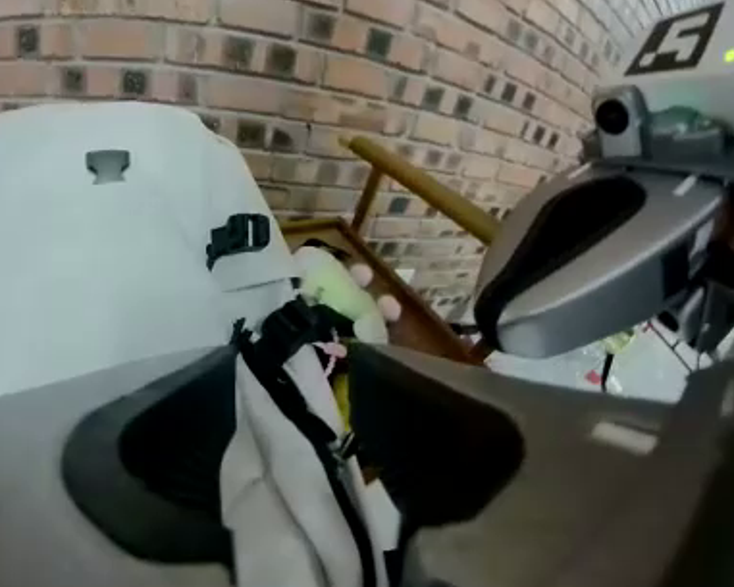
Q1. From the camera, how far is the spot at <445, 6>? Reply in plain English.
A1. 0.330 m from the camera.

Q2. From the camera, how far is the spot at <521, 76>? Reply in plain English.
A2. 0.484 m from the camera.

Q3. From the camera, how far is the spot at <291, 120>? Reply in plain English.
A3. 0.388 m from the camera.

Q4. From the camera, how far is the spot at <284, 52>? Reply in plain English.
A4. 0.303 m from the camera.

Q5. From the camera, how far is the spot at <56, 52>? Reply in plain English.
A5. 0.154 m from the camera.

